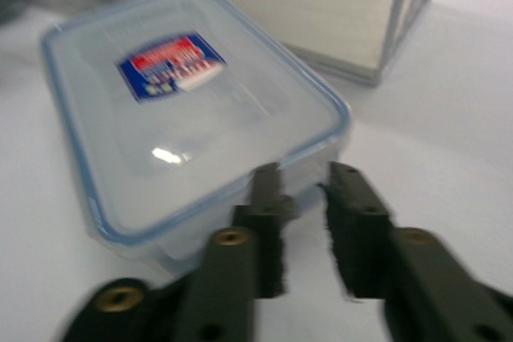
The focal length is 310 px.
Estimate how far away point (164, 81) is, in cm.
16.9
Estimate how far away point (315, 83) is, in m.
0.163
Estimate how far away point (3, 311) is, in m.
0.170
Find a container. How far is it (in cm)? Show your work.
Location: (193, 103)
Opposite edges: (75, 160), (329, 90)
Size in pixels = sqrt((329 - 75)^2 + (160 - 90)^2) = 263 px
Physical size ≈ 12.8 cm
Depth = focal length * physical size / size in pixels = 310 * 12.8 / 263 = 15.1 cm
